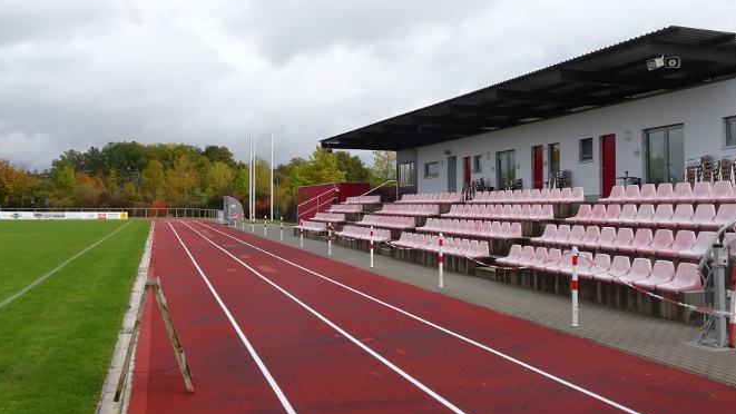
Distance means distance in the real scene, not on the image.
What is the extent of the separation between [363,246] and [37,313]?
16.7 meters

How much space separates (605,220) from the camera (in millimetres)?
15561

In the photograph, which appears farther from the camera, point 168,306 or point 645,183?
point 645,183

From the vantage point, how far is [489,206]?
2272 cm

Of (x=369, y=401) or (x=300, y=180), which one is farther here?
(x=300, y=180)

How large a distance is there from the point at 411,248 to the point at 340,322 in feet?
37.9

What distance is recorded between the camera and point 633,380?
24.1ft

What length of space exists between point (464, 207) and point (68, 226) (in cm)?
4069

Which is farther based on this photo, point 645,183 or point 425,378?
point 645,183

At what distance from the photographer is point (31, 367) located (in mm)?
8240

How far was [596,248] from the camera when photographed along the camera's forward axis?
14317 mm

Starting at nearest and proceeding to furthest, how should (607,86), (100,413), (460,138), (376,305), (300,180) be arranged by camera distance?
(100,413) < (376,305) < (607,86) < (460,138) < (300,180)

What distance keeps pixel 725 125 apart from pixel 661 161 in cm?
263

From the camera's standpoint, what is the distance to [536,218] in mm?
18422

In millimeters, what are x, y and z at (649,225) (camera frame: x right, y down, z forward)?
(6446, 423, 14330)

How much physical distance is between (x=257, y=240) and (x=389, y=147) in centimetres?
972

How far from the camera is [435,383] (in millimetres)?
7348

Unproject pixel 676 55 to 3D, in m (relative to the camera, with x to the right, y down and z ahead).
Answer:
(6.89, -3.39, 13.87)

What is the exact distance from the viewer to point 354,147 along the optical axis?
38.4m

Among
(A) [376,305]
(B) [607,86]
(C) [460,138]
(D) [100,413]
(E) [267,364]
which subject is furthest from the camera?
(C) [460,138]

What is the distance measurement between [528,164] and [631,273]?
13.2m

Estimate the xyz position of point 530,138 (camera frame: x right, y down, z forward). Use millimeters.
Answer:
(6412, -2697, 24882)

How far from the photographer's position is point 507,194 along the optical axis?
22.8 m
